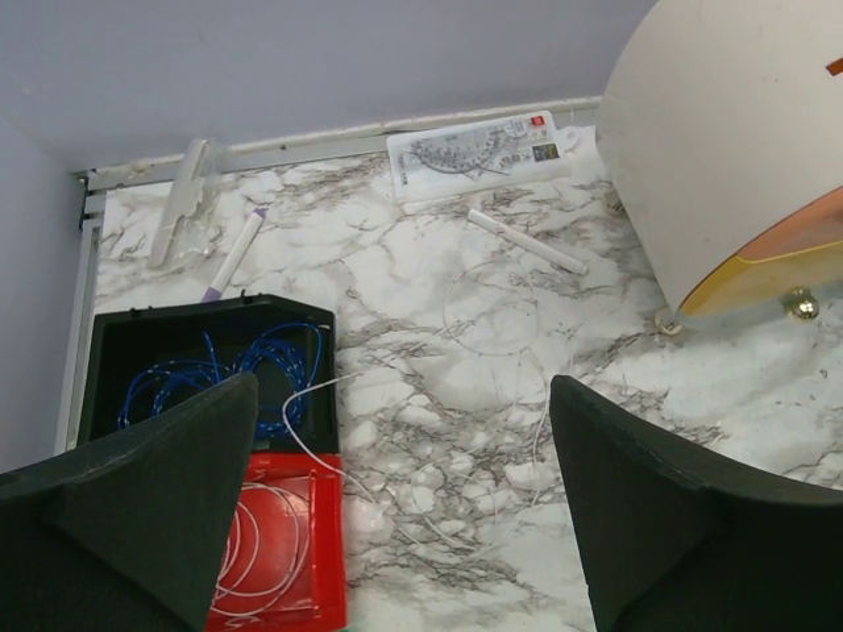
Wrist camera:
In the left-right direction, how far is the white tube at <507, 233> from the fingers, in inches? Right by 3.3in.
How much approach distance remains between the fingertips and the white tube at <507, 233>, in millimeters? 298mm.
